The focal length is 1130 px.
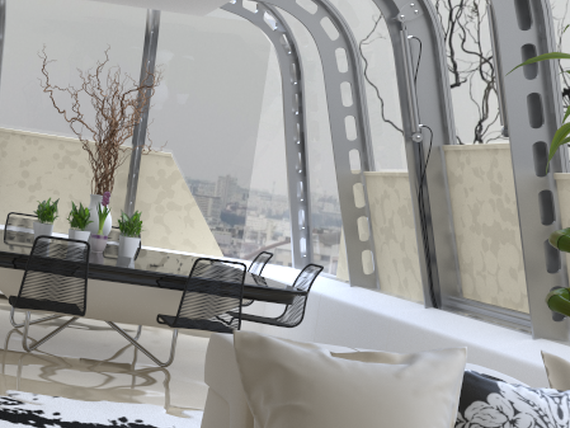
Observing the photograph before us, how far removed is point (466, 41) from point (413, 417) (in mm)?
5525

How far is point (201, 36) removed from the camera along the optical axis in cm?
1117

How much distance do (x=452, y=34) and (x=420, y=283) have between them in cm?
210

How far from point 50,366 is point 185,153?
4.39 metres

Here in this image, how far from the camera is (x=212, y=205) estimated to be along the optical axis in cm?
1173

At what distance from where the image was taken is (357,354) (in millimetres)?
2931

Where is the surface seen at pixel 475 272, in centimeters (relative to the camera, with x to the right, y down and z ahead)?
(135, 41, 818)

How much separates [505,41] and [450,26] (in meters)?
1.26

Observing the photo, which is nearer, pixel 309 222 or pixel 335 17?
pixel 335 17

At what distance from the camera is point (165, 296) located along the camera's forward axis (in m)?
7.72

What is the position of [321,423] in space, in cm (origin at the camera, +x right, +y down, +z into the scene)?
(9, 50, 270)

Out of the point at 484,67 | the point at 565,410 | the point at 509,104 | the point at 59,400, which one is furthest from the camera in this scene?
the point at 484,67

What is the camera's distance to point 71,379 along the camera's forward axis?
718cm

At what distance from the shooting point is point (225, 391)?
3.24 m

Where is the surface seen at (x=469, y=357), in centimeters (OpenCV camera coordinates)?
(114, 90, 721)

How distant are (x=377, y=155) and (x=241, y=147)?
7.24ft

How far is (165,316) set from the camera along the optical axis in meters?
7.45

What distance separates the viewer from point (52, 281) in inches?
267

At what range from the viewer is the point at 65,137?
449 inches

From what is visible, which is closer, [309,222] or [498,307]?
[498,307]

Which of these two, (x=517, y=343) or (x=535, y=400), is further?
(x=517, y=343)

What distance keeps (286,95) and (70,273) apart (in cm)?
452

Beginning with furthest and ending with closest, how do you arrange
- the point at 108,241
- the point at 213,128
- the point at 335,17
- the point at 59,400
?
the point at 213,128 > the point at 108,241 > the point at 335,17 > the point at 59,400
